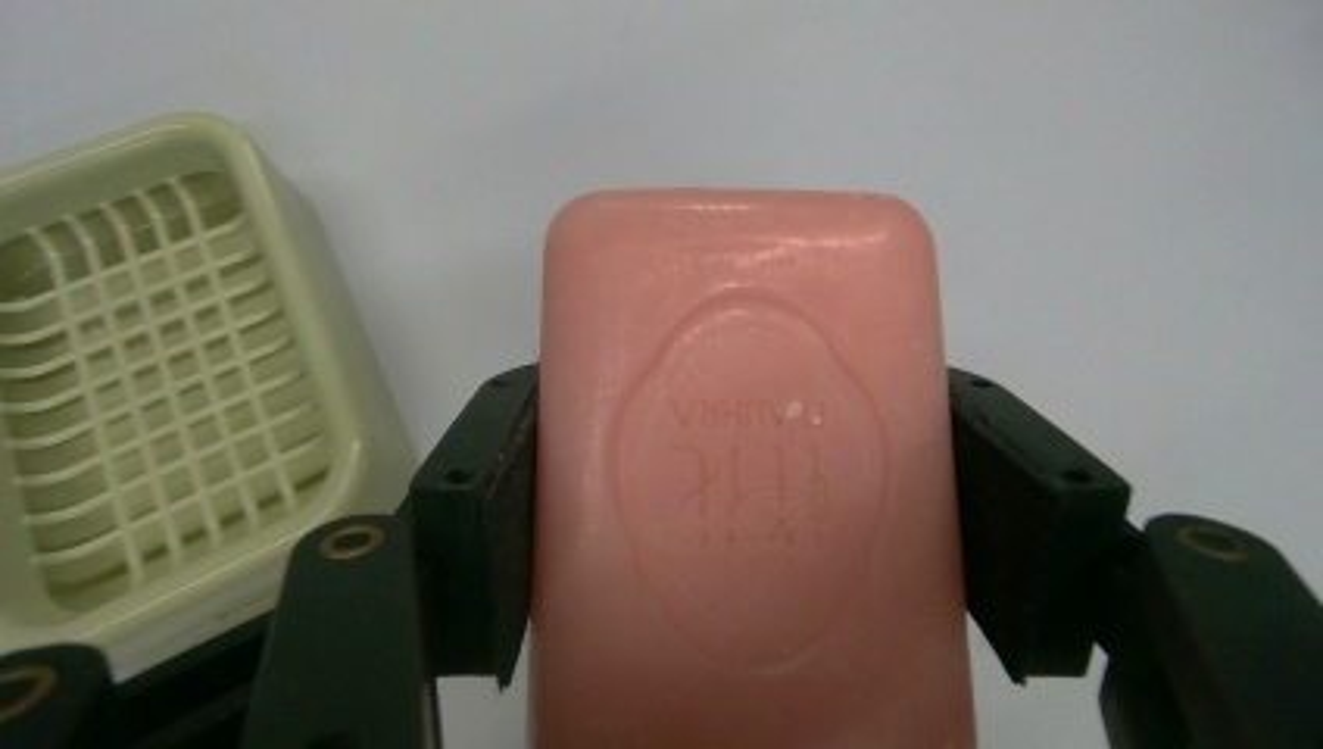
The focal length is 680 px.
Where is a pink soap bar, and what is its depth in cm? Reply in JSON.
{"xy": [750, 591], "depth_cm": 7.6}
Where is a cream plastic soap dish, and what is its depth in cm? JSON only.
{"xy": [204, 432], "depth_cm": 16.4}
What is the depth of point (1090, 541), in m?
0.07
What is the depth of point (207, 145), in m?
0.17
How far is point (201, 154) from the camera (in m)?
0.18
